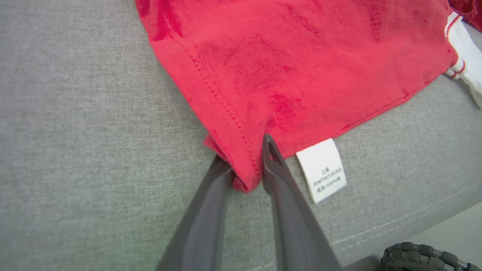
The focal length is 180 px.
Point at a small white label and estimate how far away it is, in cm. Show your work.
Pixel: (320, 161)
Endpoints: (314, 145), (331, 194)
Size in the image = √((331 − 314)² + (194 − 145)²) = 52 px
Physical size ≈ 3.1 cm
Distance from the camera = focal length × physical size / size in the image = 180 × 3.1 / 52 = 10.7 cm
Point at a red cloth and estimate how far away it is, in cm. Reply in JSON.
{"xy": [288, 69], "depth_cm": 12.2}
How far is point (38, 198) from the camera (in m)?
0.07
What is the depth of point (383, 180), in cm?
12.2
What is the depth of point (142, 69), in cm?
10.3
